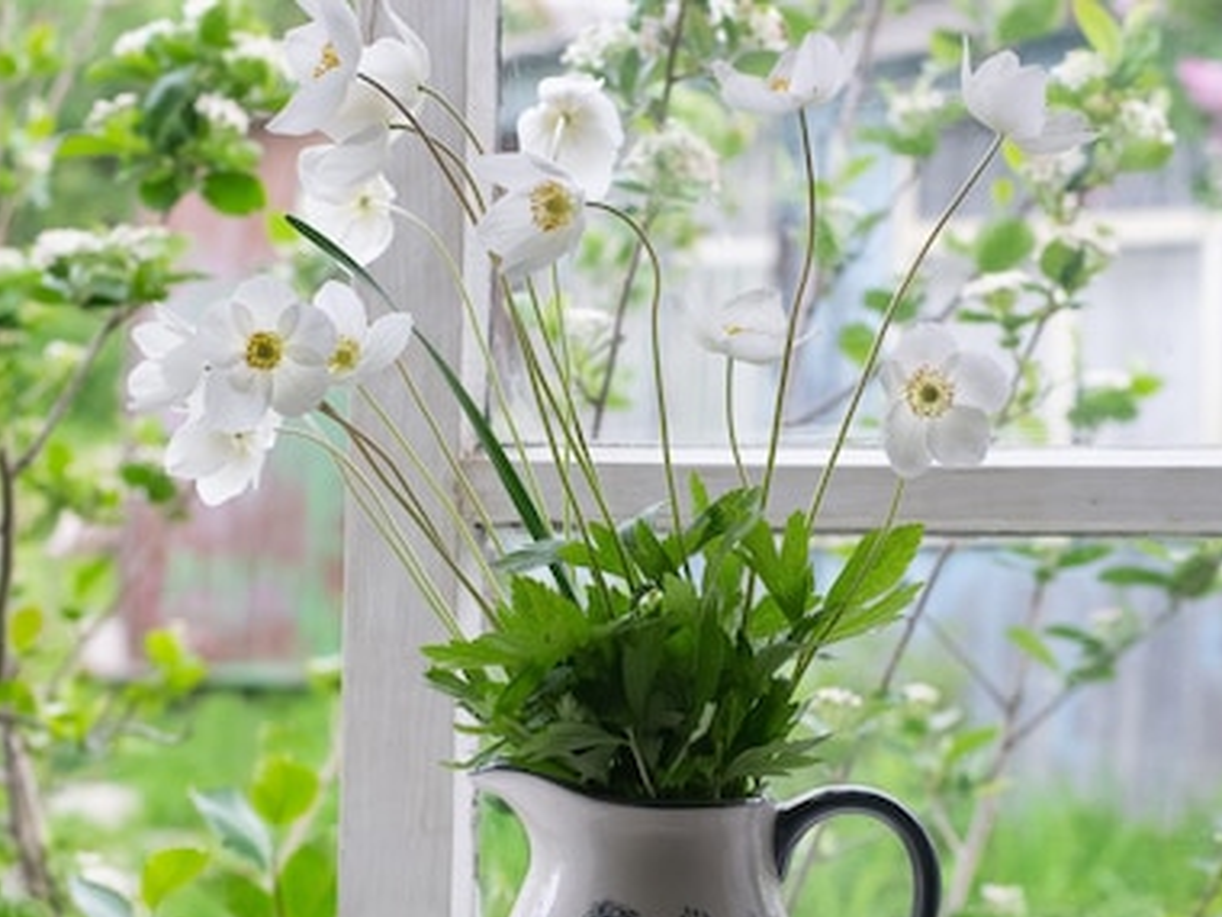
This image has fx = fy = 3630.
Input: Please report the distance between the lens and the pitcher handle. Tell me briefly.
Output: About 1.41 m from the camera.
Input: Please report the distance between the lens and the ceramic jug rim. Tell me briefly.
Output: About 1.35 m from the camera.
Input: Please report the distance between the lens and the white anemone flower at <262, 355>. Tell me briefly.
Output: About 1.32 m from the camera.
